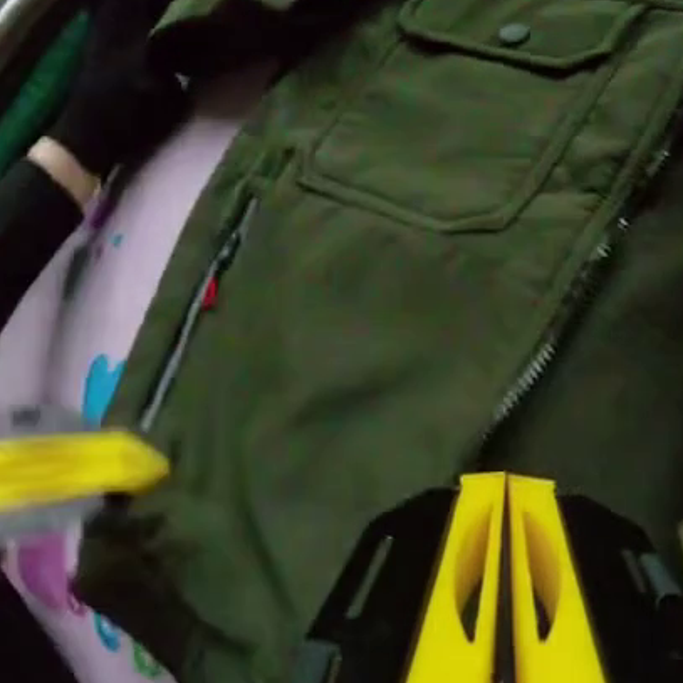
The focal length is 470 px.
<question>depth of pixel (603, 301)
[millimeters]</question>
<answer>~168 millimeters</answer>
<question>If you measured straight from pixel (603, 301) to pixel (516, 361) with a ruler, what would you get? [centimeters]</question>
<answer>~4.4 centimeters</answer>
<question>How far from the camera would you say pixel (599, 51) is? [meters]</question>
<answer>~0.194 meters</answer>
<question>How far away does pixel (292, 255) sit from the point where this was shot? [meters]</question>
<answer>~0.251 meters</answer>
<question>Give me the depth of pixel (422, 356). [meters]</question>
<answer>~0.196 meters</answer>
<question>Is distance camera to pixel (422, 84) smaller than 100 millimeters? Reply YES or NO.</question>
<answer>NO</answer>
